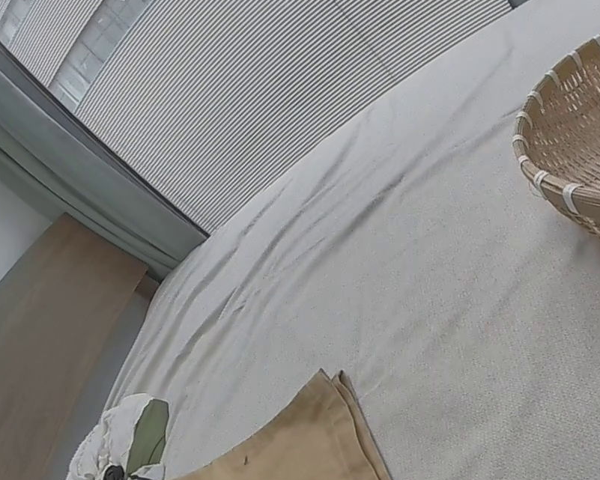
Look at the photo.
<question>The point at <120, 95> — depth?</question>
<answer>Roughly 55.6 inches.</answer>
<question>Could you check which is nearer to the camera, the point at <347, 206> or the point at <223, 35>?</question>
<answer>The point at <347, 206> is in front.</answer>
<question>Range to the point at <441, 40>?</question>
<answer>About 45.2 inches.</answer>
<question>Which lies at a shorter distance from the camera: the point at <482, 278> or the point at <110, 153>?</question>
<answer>The point at <482, 278> is closer to the camera.</answer>
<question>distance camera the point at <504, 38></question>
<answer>It's about 29.1 inches away.</answer>
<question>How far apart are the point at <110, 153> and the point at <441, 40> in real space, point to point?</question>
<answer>Approximately 47.9 inches.</answer>
